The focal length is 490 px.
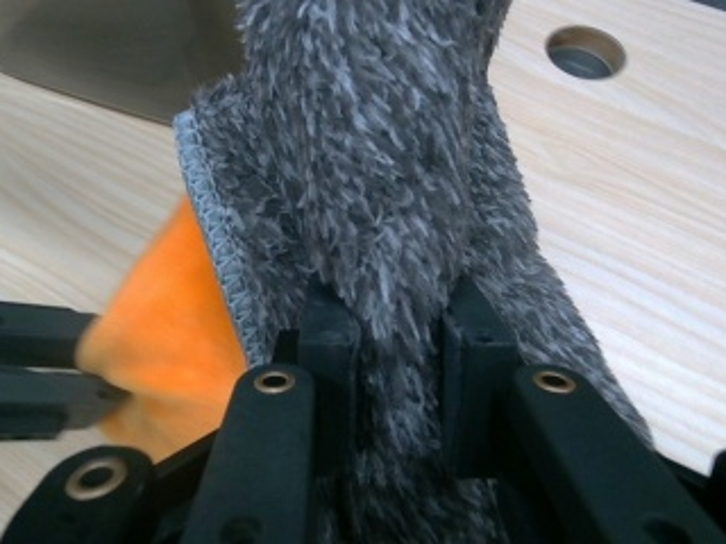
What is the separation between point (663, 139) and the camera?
0.287m

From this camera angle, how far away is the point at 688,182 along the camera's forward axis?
274mm

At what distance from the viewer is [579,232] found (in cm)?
25.6

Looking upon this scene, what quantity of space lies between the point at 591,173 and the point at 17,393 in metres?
0.275

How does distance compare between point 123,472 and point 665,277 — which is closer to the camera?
point 123,472

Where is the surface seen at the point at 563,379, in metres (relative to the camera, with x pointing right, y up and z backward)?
(0.029, -0.016, -0.072)

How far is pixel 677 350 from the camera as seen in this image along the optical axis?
231mm

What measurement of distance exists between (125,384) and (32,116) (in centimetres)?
24.7

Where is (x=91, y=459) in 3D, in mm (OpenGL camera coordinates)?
(-33, -23, -59)

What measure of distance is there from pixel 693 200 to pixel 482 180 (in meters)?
0.218

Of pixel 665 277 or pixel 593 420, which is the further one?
pixel 665 277

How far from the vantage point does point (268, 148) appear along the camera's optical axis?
0.092 meters

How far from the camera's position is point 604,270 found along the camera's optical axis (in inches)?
9.74

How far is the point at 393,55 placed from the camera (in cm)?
8.2

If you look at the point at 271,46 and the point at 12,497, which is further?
the point at 12,497

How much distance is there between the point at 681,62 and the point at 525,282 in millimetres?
298

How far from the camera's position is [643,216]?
26.3 centimetres
